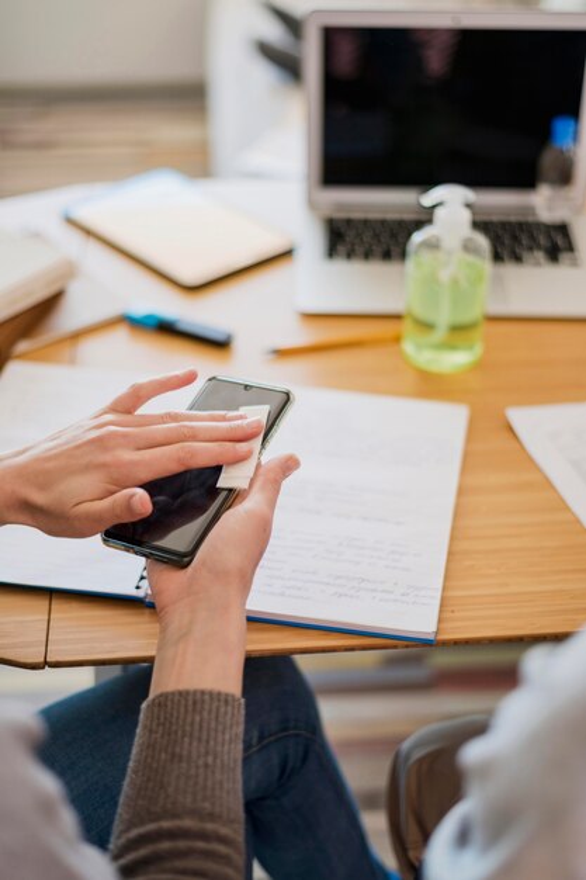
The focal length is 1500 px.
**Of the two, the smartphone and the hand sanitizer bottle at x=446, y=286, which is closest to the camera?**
The smartphone

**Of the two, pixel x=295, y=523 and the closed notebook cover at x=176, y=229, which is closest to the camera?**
Pixel x=295, y=523

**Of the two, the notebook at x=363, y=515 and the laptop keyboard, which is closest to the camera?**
The notebook

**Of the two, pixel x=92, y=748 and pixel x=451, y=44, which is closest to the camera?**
Pixel x=92, y=748

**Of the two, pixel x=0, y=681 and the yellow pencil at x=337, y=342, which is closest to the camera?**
The yellow pencil at x=337, y=342

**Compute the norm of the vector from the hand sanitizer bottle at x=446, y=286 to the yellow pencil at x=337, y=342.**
Approx. 0.12 metres

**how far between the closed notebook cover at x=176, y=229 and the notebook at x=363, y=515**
Approx. 0.48 metres

